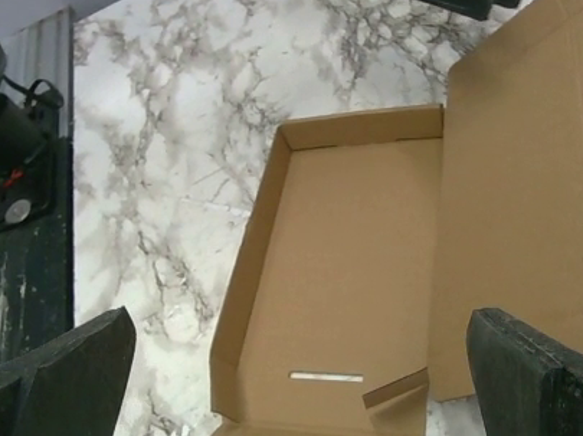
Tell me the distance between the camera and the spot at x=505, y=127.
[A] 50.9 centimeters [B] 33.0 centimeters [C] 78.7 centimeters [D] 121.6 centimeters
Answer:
B
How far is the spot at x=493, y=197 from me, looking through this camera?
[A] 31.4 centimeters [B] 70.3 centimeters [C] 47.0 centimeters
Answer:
A
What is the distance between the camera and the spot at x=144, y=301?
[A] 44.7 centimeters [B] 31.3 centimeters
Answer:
A
